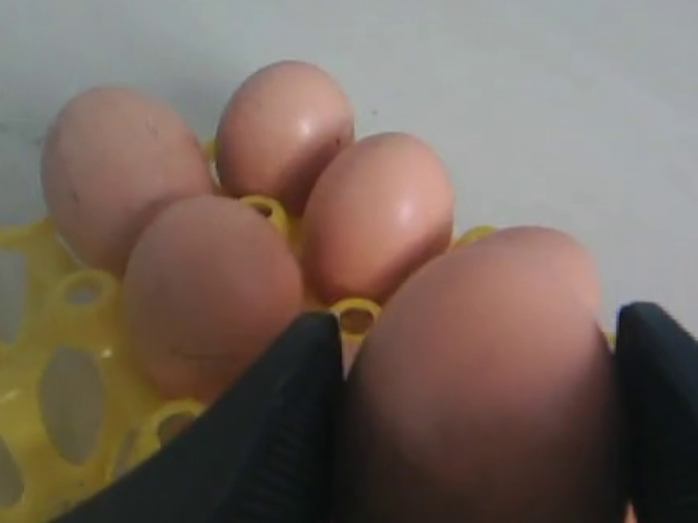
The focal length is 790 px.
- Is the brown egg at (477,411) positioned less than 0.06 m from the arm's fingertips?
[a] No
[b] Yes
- b
